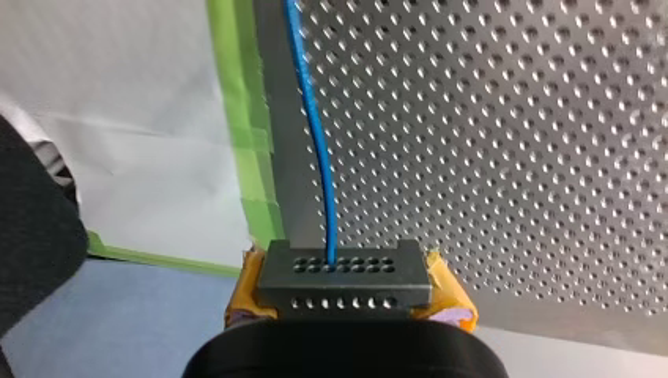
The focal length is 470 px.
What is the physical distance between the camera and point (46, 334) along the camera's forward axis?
2.485 ft

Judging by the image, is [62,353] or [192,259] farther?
[62,353]

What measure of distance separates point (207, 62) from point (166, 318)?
0.439 meters

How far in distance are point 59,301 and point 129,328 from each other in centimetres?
11.5

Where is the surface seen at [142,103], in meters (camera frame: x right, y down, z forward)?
(-0.190, -0.097, 0.467)

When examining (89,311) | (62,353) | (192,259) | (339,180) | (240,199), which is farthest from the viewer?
(62,353)

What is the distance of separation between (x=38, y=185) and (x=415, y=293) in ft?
2.023

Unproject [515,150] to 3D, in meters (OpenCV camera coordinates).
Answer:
(0.143, -0.041, 0.378)

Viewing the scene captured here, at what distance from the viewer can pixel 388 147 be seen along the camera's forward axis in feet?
1.356

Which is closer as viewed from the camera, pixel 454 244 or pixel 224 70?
pixel 224 70

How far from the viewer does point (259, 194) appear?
495mm

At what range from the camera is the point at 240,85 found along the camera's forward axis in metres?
0.411

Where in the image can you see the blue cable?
(315, 142)

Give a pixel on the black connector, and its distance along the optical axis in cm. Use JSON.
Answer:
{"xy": [344, 268], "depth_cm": 12.0}

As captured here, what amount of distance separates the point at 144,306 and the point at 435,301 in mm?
673

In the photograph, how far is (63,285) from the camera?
2.322 ft

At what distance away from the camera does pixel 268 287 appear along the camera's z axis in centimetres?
11.1

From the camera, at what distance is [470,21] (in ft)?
1.067

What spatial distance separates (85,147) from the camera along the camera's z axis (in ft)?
1.813
